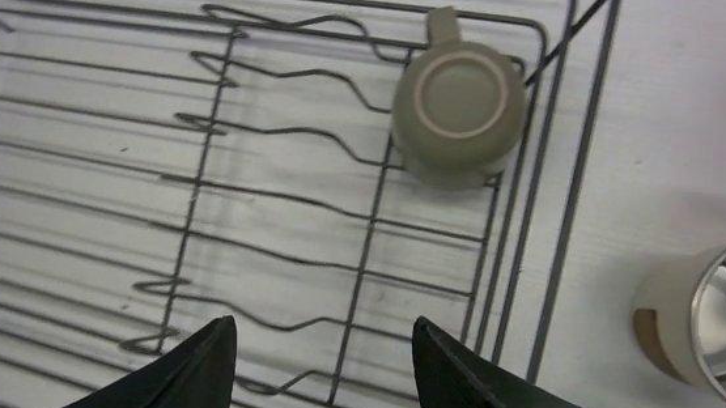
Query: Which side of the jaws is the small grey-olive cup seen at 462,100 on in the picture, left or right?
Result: right
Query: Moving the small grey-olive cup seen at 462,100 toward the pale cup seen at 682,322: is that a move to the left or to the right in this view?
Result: right
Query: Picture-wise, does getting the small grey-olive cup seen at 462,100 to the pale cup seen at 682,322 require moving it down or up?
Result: down
